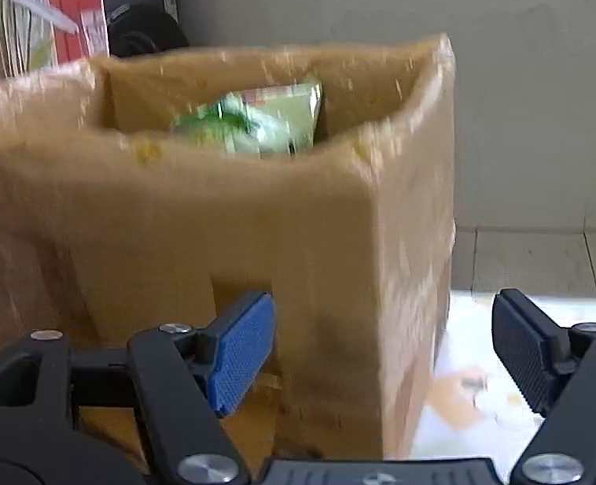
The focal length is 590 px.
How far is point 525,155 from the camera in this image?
1.411 meters

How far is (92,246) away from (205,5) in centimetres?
136.7

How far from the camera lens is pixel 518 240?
1.482 metres

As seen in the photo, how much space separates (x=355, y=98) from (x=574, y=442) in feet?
1.122

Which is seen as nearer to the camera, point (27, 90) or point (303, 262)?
point (303, 262)

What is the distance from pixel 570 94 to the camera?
129.7 centimetres

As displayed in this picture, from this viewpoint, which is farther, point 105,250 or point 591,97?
point 591,97

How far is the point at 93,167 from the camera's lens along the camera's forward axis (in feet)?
0.771

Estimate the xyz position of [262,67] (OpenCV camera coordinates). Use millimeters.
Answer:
(-27, -123, 402)

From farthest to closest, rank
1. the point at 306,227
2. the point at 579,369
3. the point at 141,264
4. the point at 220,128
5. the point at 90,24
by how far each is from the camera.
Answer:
the point at 90,24
the point at 220,128
the point at 141,264
the point at 306,227
the point at 579,369

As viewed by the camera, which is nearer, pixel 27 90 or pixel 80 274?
pixel 80 274

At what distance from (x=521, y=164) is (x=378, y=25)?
1.687 feet

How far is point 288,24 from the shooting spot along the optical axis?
1.426 meters

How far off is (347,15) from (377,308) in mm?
1289

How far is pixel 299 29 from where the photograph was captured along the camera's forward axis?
1427 mm

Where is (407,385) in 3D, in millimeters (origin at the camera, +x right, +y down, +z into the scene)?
(54, 74, 293)

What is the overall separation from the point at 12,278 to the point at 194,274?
0.139 m

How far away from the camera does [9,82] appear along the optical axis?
0.374 m

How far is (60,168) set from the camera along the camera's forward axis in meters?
0.245

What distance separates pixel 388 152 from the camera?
205 millimetres

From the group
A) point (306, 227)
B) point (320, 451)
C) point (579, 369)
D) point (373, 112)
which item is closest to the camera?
point (579, 369)

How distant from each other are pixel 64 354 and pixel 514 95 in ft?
4.697

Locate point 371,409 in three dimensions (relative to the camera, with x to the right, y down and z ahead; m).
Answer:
(0.031, 0.076, 0.255)
